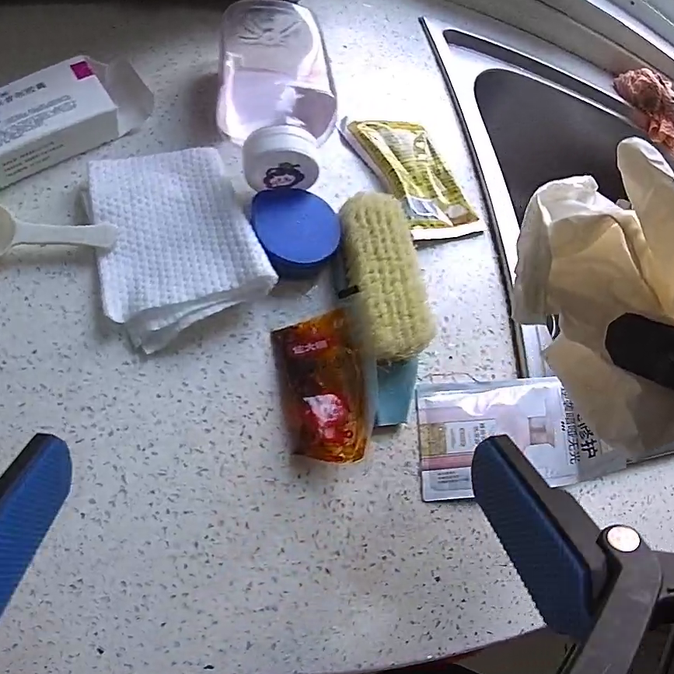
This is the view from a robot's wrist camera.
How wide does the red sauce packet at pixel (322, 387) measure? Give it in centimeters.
3.9 centimeters wide.
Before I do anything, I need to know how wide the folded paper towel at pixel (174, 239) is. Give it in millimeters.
76 millimeters wide.
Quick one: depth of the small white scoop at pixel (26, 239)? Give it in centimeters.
Roughly 20.7 centimeters from the viewpoint.
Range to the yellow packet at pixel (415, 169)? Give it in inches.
The camera is 11.0 inches from the yellow packet at pixel (415, 169).
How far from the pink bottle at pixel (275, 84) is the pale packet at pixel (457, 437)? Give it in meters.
Approximately 0.203 meters.
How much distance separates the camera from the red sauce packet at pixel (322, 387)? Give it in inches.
Estimated at 7.9 inches.
